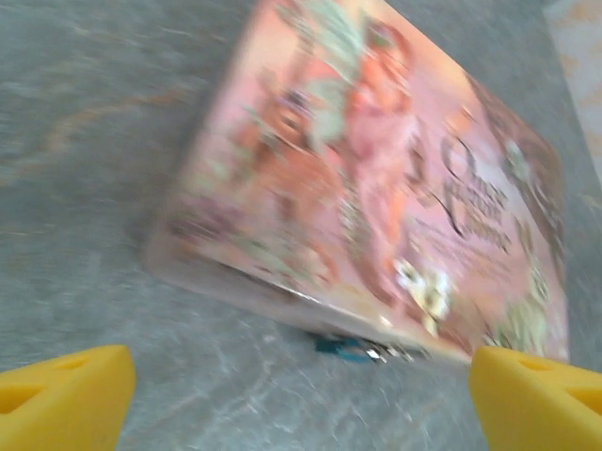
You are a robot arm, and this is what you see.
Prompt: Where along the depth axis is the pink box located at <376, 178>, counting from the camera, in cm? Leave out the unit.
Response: 17.4

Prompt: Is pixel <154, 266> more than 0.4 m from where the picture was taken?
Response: no

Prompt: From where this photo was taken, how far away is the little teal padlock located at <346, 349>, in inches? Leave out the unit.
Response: 7.9

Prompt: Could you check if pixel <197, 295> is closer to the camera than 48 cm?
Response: yes

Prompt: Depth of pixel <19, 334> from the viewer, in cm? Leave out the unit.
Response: 16.1

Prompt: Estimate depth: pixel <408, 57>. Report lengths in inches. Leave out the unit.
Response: 8.2

